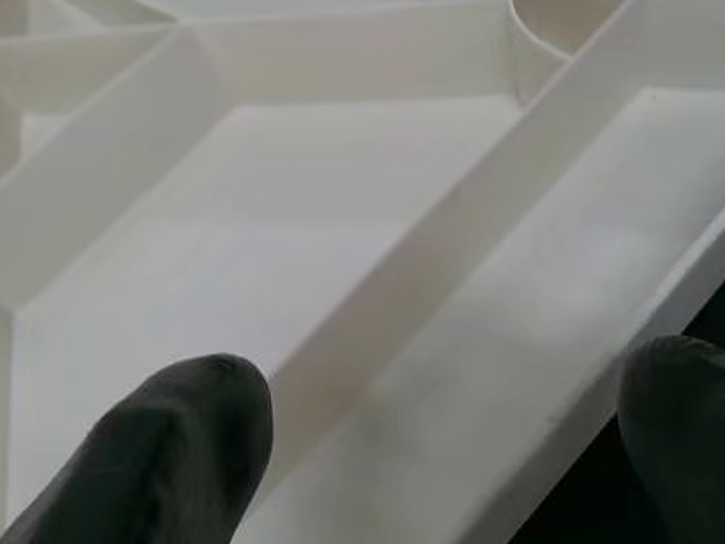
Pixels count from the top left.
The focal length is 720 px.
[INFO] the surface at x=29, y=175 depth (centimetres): 19.3
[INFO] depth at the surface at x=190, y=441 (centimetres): 7.2
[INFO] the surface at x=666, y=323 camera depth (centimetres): 12.8
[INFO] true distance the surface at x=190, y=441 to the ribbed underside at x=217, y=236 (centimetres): 11.8
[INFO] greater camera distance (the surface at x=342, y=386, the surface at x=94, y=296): surface at x=94, y=296
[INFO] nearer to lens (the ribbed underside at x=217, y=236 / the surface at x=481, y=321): surface at x=481, y=321
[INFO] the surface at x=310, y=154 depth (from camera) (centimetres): 19.3
